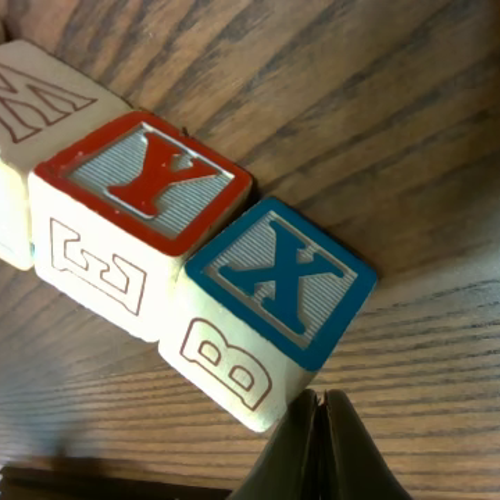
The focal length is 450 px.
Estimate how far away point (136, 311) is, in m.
0.09
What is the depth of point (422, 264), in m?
0.10
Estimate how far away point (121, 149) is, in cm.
8.9
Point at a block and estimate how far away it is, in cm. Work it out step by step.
Location: (272, 289)
Edges: (199, 385), (319, 231)
Span in pixels = √((319 - 199)² + (385 - 231)²) = 195 px
True span ≈ 4.0 cm
Distance from the camera = focal length · true span / span in pixels = 450 · 4.0 / 195 = 9.2 cm
